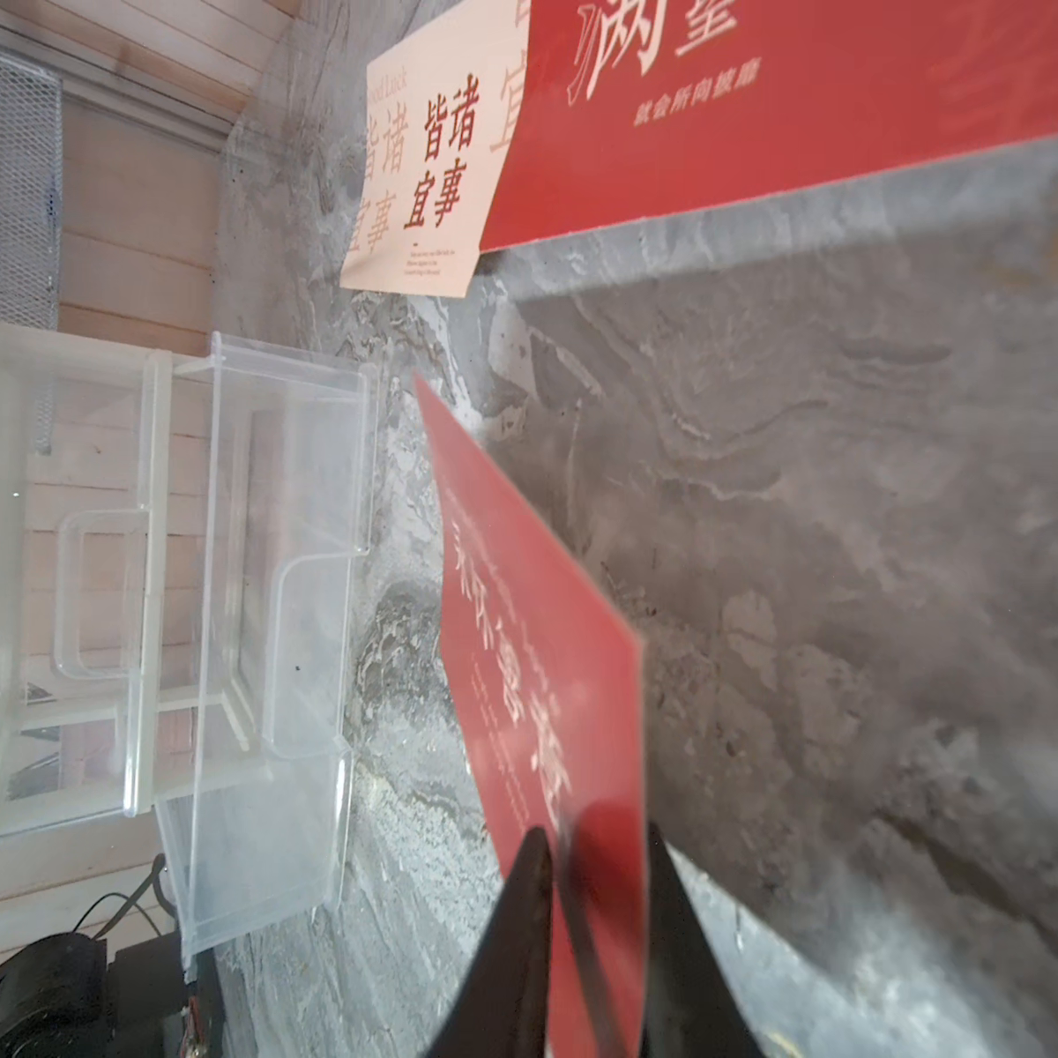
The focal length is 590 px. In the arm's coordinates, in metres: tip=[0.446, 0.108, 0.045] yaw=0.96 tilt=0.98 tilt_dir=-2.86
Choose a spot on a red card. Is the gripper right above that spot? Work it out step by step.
Red card: pixel (690, 104)
Spot straight below the gripper: (715, 812)
Offset right in the image ≈ 0.002 m
Offset up in the image ≈ 0.130 m
Image right, in the arm's axes = (cos(yaw), sin(yaw)) = (cos(0.96), sin(0.96)) = (0.574, 0.819)
Image up, in the arm's axes = (-sin(yaw), cos(yaw)) = (-0.819, 0.574)
Move = offset right * image right + offset up * image up = 0.002 * (0.574, 0.819) + 0.130 * (-0.819, 0.574) = (-0.105, 0.076) m
Goal = tip + move = (0.446, 0.108) + (-0.105, 0.076) = (0.341, 0.184) m
Distance to move = sqrt((-0.105)^2 + 0.076^2) = 0.130 m
Lined up (within 0.02 m)? 0.130 >= 0.02, so no
